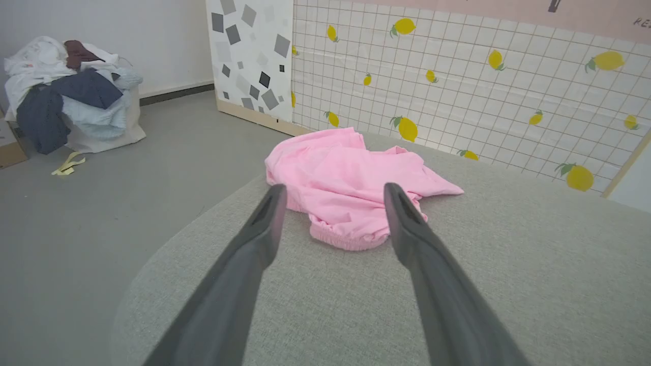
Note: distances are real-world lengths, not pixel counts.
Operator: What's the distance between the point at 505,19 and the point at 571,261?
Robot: 76.6 cm.
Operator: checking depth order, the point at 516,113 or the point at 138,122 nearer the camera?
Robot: The point at 516,113.
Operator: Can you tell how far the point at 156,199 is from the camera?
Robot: 87.9 cm.
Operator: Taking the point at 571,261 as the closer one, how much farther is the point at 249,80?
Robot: 105.9 cm.
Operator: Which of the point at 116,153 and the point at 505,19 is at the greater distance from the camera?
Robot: The point at 116,153.
